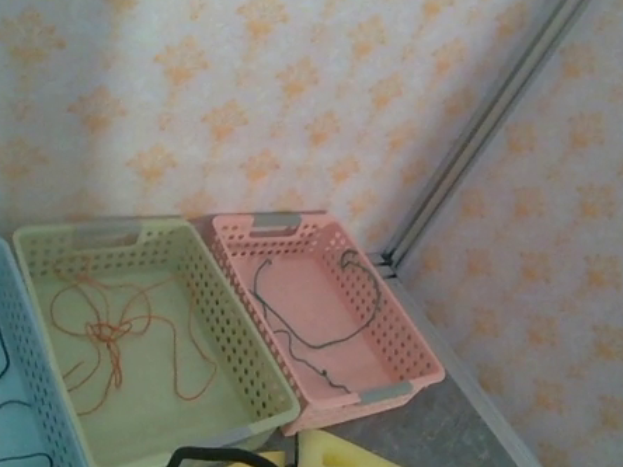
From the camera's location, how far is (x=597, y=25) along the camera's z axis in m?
0.737

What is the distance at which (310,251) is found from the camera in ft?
2.804

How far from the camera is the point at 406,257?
39.24 inches

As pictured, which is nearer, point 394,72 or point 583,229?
point 394,72

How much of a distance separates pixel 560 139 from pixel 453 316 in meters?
0.323

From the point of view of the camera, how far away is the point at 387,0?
0.625 meters

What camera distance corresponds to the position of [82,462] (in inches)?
16.18

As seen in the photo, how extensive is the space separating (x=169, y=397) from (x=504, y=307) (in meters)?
0.531

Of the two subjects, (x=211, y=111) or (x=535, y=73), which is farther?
(x=535, y=73)

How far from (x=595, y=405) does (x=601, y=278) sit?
6.84 inches

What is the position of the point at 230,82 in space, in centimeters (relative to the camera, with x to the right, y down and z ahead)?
(-8.7, -16.1, 59.4)

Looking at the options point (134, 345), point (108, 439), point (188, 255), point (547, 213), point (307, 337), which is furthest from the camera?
point (547, 213)

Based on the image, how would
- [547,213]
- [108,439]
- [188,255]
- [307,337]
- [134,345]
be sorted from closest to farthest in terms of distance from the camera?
1. [108,439]
2. [134,345]
3. [188,255]
4. [307,337]
5. [547,213]

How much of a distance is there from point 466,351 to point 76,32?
730 millimetres

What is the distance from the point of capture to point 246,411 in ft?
1.960

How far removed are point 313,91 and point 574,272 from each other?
43.4 centimetres

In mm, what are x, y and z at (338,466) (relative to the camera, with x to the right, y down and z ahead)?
(4, 34, 79)

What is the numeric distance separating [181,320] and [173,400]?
11.3cm

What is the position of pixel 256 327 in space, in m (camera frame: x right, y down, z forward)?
(-0.063, 0.106, 0.615)

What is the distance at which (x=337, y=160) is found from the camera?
774mm

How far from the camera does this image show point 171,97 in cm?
57.1

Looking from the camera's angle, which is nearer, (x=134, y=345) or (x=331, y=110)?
(x=134, y=345)

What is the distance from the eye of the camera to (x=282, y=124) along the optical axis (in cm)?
67.4
